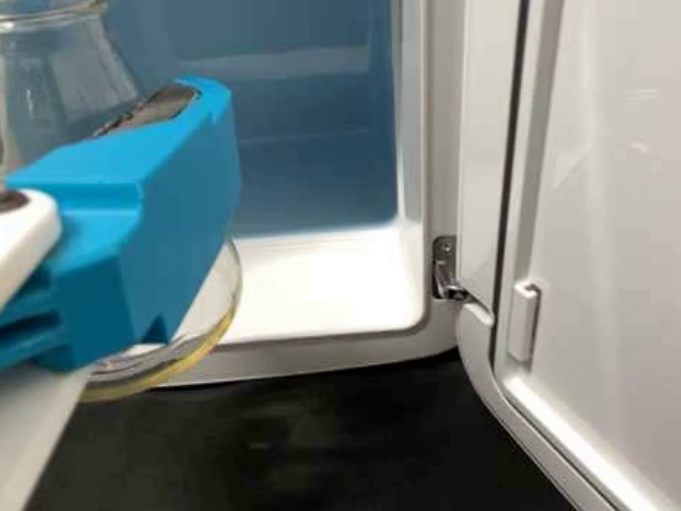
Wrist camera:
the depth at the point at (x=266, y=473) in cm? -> 27.7 centimeters
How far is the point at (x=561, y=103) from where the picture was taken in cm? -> 19.2 centimeters
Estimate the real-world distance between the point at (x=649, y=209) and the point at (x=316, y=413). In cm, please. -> 17.9 centimeters
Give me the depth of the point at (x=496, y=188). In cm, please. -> 22.8 centimeters
